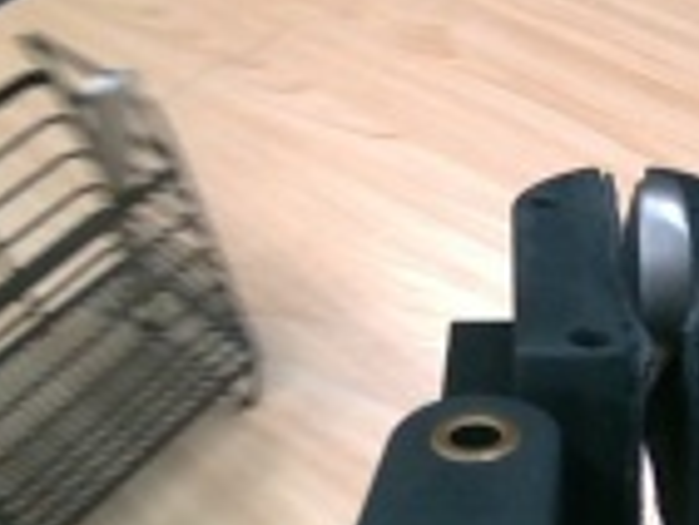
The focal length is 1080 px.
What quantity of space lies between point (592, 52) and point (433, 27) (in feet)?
0.283

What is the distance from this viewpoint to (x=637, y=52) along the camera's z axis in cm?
51.2

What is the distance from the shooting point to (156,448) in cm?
41.3

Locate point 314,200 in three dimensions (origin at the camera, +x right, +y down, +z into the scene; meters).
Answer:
(-0.013, -0.028, 0.487)

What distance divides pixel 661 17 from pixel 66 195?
0.989 ft

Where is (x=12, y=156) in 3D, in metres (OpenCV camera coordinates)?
(-0.159, -0.053, 0.554)

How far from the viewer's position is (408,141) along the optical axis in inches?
19.66

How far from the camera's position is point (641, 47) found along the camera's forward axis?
51.3cm

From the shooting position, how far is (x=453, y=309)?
430 millimetres

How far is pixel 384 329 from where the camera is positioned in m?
0.430

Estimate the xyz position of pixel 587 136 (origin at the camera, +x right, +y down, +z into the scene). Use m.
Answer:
(0.109, -0.058, 0.481)

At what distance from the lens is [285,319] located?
1.457 ft

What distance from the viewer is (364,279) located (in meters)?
0.450

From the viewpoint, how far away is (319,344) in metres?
0.433

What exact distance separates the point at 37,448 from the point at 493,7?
12.02 inches

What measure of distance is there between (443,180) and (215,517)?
175 mm
